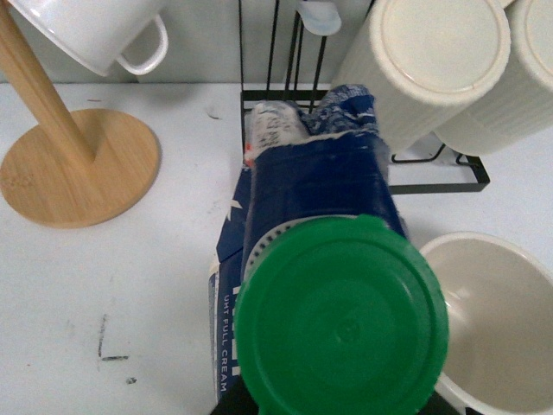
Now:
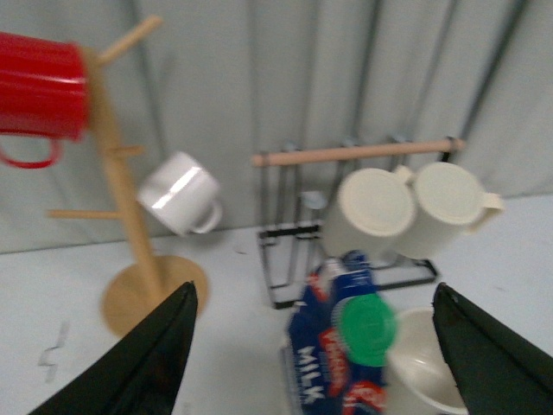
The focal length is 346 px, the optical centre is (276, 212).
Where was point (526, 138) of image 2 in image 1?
out of view
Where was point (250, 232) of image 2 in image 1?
[231, 89]
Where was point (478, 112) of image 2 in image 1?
out of view
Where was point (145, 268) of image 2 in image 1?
[48, 120]
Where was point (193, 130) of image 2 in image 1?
out of view
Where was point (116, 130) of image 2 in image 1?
out of view
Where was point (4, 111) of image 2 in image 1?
out of view
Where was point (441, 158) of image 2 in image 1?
out of view
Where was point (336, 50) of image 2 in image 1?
out of view
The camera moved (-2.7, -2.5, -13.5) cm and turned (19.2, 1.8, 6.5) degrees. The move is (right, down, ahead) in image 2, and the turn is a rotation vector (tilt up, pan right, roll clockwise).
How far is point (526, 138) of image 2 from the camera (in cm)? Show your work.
In image 1: out of view, so can't triangulate
Depth by eye ~ 50.1 cm
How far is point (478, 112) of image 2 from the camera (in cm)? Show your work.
In image 1: out of view, so can't triangulate
Depth by eye ~ 44.5 cm
